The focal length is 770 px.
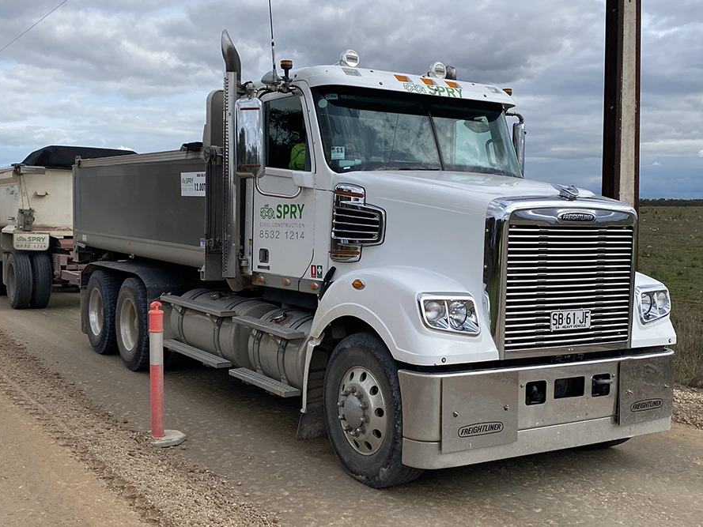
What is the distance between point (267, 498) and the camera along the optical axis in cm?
487

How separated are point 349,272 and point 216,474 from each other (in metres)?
1.71

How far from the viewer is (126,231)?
9.17 m

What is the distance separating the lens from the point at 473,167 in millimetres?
6312

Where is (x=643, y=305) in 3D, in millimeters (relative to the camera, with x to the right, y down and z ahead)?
(2109, 303, 5554)

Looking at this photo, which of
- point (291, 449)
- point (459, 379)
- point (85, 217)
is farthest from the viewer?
point (85, 217)

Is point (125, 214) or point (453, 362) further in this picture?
point (125, 214)

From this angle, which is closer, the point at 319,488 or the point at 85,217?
the point at 319,488

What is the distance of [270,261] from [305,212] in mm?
723

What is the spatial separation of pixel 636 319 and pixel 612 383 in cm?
55

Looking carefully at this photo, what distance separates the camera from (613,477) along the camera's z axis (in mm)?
5374

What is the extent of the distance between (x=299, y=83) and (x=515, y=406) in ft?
10.1

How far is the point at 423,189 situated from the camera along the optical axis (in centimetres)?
529

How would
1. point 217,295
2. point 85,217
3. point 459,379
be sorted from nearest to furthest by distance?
point 459,379
point 217,295
point 85,217

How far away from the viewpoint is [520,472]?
17.9 ft

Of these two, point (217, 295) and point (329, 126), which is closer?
point (329, 126)

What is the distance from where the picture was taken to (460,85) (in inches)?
261

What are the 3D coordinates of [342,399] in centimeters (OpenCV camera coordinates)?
(-6, 93, 526)

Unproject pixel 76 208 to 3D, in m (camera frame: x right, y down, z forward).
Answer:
(-3.90, -0.77, 10.91)

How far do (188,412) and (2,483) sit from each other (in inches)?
82.4

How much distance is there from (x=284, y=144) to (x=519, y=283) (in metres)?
2.49

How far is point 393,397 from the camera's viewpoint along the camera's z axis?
479cm

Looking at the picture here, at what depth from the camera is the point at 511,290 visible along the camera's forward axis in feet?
15.8
